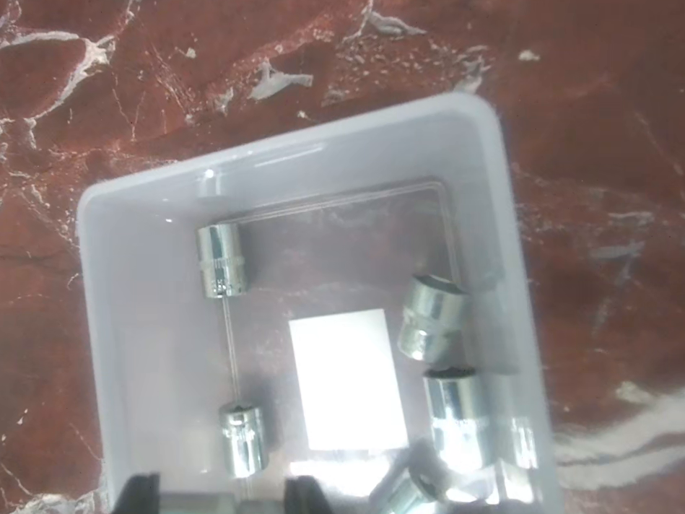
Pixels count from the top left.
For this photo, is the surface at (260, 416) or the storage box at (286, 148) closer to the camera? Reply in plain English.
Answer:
From the camera's viewpoint, the closer of the surface at (260, 416) and the storage box at (286, 148) is the storage box at (286, 148).
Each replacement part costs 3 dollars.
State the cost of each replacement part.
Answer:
3 dollars
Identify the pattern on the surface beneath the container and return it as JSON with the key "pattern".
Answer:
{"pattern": "marbled with pale veins"}
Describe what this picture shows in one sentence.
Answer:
A clear plastic bin holding several shiny metal sockets and a white rectangle sits on a reddish-brown marbled surface, with dark gripper tips at the bottom edge.
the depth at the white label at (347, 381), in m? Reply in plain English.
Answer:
The camera sees the white label at (347, 381) at a depth of 0.189 metres.
